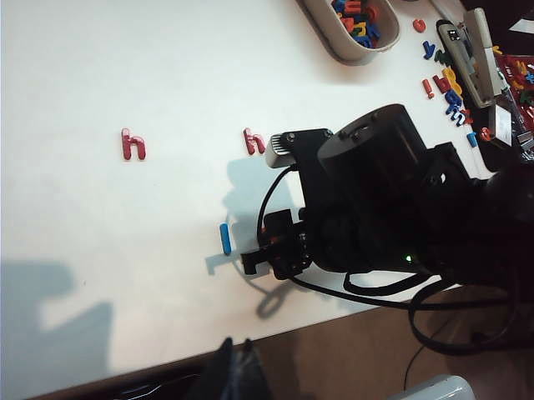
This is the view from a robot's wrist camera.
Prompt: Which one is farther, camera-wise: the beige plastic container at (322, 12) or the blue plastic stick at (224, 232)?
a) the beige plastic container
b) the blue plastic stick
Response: a) the beige plastic container

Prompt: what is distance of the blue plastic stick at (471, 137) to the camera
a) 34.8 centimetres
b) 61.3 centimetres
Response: b) 61.3 centimetres

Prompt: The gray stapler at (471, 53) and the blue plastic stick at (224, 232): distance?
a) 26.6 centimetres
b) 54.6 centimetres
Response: b) 54.6 centimetres

